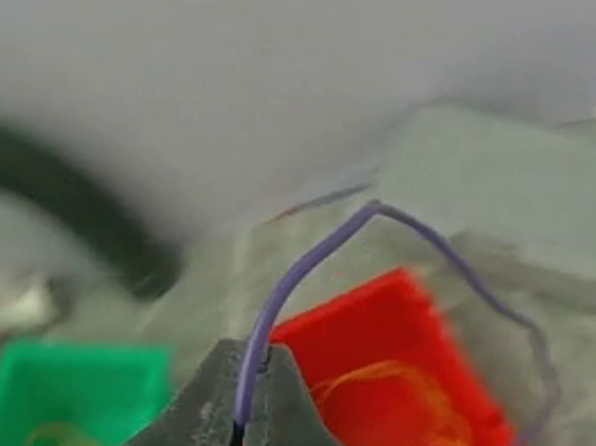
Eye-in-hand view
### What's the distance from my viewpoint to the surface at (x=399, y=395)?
The depth of the surface at (x=399, y=395) is 0.652 m.

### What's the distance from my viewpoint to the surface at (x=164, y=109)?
The depth of the surface at (x=164, y=109) is 0.688 m.

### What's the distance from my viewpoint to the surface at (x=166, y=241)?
The depth of the surface at (x=166, y=241) is 0.787 m.

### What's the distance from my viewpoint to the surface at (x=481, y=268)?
The depth of the surface at (x=481, y=268) is 0.687 m.

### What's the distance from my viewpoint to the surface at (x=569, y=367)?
The depth of the surface at (x=569, y=367) is 0.644 m.

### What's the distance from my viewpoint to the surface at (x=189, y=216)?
The depth of the surface at (x=189, y=216) is 0.775 m.

